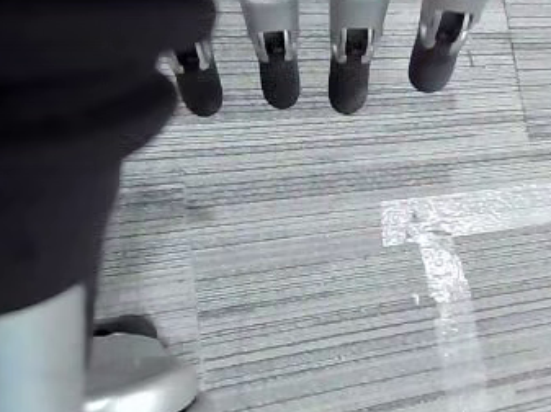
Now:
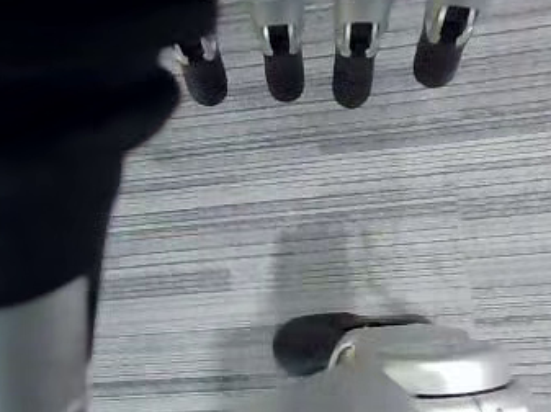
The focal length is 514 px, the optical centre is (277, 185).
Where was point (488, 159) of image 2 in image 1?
[218, 145]
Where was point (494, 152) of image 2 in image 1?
[224, 138]
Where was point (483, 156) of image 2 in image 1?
[213, 141]
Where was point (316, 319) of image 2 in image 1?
hidden
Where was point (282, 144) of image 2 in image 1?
out of view
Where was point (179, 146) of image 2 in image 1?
out of view
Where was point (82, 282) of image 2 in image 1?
on the gripper
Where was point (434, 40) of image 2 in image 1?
on the gripper
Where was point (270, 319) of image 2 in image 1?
out of view
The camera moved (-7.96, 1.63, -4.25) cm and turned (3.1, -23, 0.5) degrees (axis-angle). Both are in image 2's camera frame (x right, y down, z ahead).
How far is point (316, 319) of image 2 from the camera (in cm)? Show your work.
In image 1: hidden, so can't triangulate
Depth ~ 59.3 cm
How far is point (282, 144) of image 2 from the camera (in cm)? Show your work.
In image 1: out of view, so can't triangulate
Depth ~ 63.9 cm
